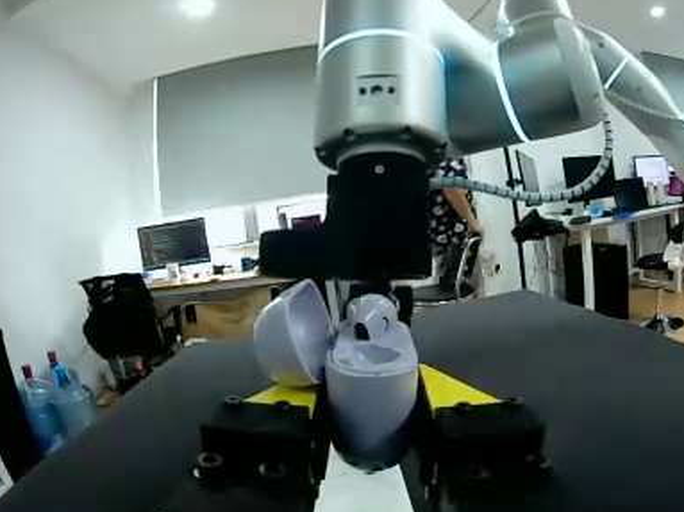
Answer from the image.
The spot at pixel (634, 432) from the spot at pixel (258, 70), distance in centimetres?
It comes to 320 cm.
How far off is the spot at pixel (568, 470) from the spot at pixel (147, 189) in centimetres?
Looks like 328 cm.
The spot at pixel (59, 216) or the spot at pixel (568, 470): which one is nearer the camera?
The spot at pixel (568, 470) is nearer.
